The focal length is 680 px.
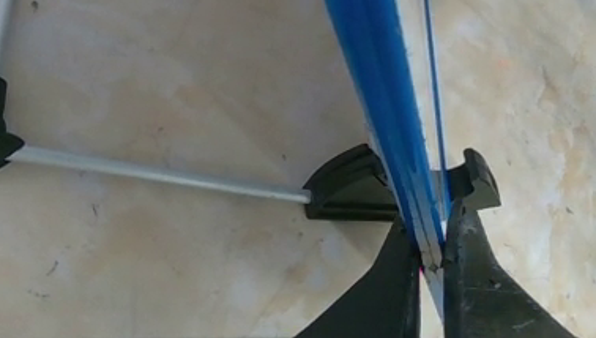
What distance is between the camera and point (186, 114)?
236 mm

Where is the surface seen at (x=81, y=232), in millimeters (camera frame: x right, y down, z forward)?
(-59, 18, 209)

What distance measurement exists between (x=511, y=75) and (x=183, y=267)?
19.2cm

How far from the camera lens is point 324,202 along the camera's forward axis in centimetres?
24.2

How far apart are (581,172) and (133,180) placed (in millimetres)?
218

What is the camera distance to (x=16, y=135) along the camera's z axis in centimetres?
21.1

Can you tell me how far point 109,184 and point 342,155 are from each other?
0.268 feet

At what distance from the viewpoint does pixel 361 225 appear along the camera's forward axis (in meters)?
0.254

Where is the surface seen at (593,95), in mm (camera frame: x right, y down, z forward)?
(164, -40, 355)

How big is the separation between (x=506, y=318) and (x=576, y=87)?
300 millimetres

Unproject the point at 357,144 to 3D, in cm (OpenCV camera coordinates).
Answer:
(2.4, -1.0, 26.6)

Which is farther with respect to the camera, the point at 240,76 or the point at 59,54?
the point at 240,76

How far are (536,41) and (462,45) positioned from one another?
0.058 m

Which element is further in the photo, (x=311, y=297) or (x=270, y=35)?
(x=270, y=35)

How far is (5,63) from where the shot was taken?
0.709ft

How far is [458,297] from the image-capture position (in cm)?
9.3

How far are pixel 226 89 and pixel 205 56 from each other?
1.4 centimetres

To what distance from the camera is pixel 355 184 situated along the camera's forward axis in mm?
241

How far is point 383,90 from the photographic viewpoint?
3.25 inches

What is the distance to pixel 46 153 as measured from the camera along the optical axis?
211 millimetres

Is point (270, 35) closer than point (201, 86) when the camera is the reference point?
No
